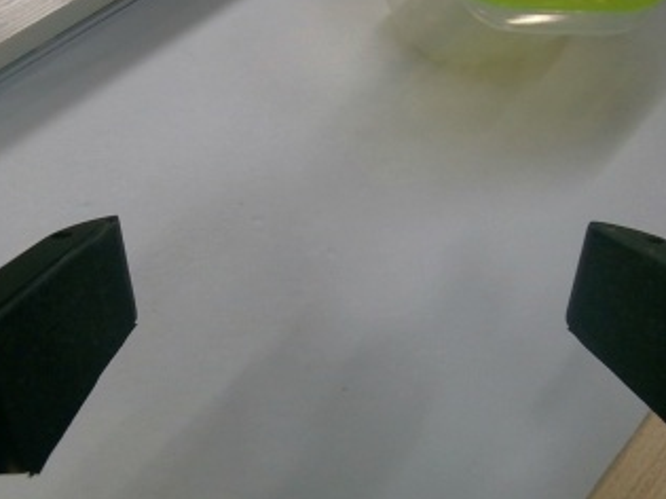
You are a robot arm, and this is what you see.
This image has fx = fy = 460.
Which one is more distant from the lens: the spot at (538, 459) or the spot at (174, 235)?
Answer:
The spot at (174, 235).
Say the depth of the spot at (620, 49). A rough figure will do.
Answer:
Roughly 192 millimeters.
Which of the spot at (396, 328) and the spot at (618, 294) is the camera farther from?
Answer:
The spot at (396, 328).
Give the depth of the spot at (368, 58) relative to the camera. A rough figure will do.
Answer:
Roughly 197 millimeters.
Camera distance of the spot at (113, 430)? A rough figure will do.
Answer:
Roughly 128 millimeters.
